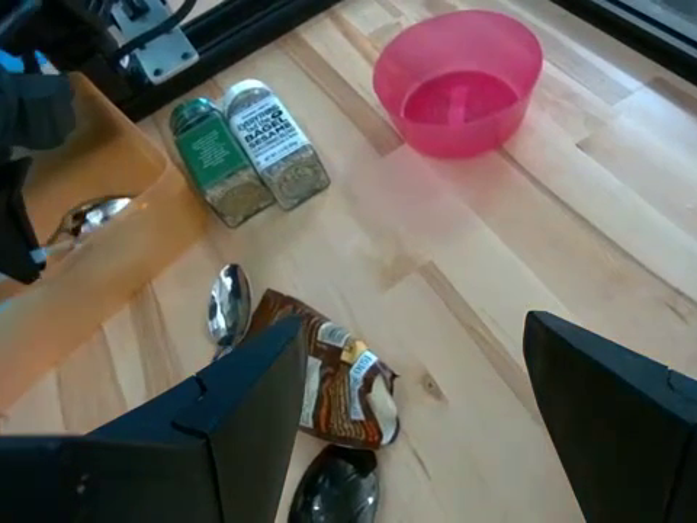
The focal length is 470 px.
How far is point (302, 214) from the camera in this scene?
357 millimetres

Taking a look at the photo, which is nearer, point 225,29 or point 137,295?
point 137,295

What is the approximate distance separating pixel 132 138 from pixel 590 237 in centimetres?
38.0

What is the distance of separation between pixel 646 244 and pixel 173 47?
17.40 inches

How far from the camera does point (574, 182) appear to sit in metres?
0.31

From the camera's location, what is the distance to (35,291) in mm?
312

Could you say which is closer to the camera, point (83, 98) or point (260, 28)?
point (83, 98)

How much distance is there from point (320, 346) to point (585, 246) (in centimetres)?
17.4

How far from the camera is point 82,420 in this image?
324 millimetres

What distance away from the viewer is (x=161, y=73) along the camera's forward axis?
1.477 ft

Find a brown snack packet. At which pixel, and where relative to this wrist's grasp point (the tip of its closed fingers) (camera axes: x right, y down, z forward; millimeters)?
(333, 385), offset (-26, 50, 152)

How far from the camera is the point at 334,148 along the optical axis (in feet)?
1.25

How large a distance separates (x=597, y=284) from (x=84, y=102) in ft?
1.44

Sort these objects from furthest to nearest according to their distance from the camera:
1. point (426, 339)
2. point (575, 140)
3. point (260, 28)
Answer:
point (260, 28) → point (575, 140) → point (426, 339)

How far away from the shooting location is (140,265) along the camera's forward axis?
352 mm

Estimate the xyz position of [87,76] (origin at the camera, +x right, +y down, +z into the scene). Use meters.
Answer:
(-0.222, -0.158, 0.416)

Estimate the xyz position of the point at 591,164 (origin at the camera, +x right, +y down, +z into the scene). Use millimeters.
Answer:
(166, -66, 310)

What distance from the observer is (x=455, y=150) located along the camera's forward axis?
33.2 cm
